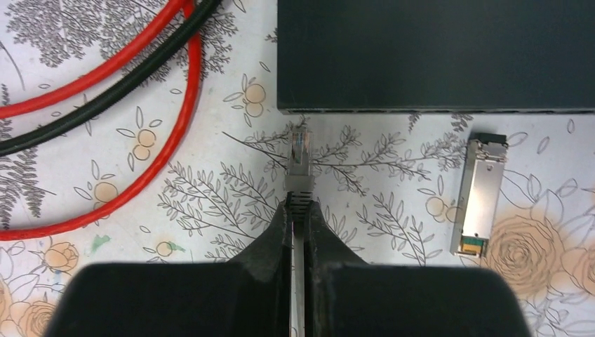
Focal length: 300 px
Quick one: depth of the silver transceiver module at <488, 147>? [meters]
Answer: about 0.136 m
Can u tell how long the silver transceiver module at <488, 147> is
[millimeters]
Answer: about 58 mm
